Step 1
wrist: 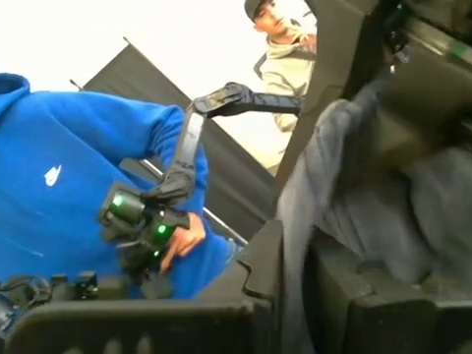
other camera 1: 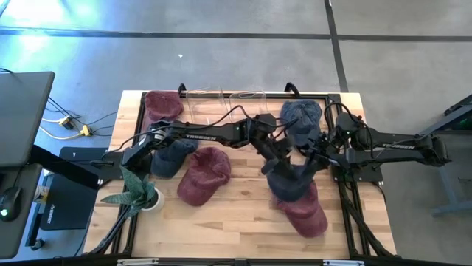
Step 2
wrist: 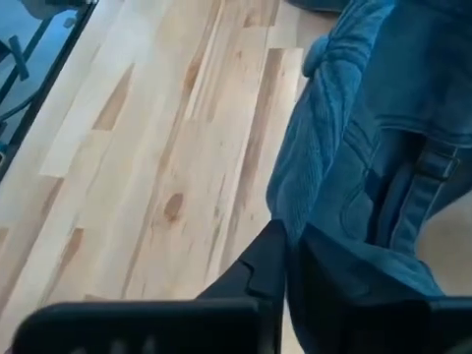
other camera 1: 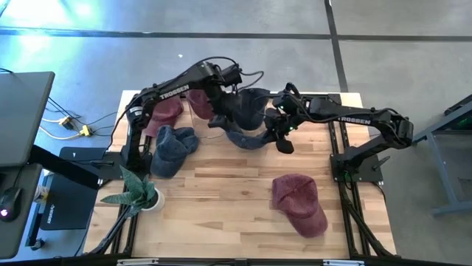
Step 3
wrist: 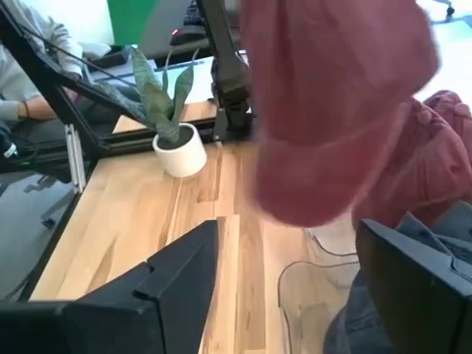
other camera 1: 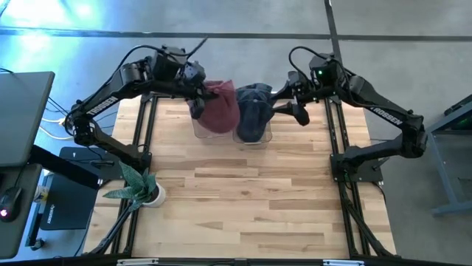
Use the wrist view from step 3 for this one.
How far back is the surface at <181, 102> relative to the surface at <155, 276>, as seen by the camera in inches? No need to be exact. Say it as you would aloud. Twenty-two inches
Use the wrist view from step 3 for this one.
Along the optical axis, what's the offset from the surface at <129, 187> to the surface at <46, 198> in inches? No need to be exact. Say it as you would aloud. Sixty-four inches
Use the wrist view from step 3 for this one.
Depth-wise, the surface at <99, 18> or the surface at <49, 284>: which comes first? The surface at <49, 284>
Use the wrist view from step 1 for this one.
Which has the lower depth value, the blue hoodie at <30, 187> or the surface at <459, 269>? The surface at <459, 269>
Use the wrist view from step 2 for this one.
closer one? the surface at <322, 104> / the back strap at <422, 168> The surface at <322, 104>
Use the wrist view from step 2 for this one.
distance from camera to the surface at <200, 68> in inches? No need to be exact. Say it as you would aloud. Seventeen inches
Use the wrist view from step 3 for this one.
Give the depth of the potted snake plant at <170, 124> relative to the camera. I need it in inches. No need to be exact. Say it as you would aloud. Twenty-five inches
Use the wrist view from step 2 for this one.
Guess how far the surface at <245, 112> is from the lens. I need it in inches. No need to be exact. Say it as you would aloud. Fifteen inches
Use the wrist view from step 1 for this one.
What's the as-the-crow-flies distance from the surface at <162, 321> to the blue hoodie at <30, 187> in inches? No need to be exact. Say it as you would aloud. Thirty inches
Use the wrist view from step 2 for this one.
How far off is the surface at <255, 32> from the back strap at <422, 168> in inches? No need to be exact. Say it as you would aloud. Thirteen inches
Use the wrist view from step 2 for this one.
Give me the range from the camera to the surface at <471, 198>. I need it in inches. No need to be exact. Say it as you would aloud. Eleven inches
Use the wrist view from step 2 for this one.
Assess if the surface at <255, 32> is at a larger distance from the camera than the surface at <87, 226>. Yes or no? Yes
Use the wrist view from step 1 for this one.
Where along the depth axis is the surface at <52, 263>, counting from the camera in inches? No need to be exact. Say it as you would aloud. Twenty-six inches
